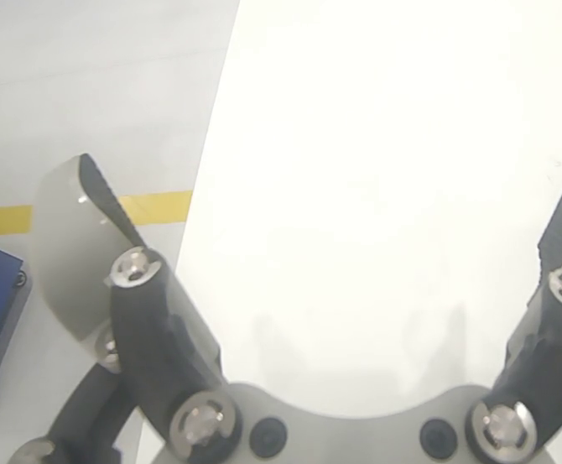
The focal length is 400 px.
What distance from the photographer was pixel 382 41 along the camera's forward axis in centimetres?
38.1

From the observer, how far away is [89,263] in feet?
0.319

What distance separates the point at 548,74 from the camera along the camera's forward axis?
30.3 centimetres

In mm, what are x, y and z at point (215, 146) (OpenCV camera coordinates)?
(-62, -81, 389)

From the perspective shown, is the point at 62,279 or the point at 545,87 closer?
the point at 62,279

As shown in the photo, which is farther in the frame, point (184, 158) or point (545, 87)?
point (184, 158)

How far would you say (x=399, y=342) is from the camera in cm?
26.4

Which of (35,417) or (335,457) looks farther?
(35,417)

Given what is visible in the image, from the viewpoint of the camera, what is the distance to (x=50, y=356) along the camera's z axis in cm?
124.9

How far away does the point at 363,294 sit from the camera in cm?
28.5

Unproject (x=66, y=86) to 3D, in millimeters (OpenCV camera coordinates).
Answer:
(-898, -610, 1762)

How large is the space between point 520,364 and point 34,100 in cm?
210.2

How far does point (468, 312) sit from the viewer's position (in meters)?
0.255

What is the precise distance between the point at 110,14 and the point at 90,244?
2243 mm

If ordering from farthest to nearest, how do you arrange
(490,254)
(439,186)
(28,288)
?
(28,288) → (439,186) → (490,254)

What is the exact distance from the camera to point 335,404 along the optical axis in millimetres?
265

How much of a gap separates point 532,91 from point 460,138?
82mm

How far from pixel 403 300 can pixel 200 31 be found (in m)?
1.704

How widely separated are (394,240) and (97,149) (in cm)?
147.7

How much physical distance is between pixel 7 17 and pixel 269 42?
8.154ft

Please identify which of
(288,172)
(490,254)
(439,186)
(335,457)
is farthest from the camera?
(288,172)

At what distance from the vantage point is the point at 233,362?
0.298 meters

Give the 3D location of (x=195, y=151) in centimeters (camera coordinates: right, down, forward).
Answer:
(-28.5, -26.9, 138.5)
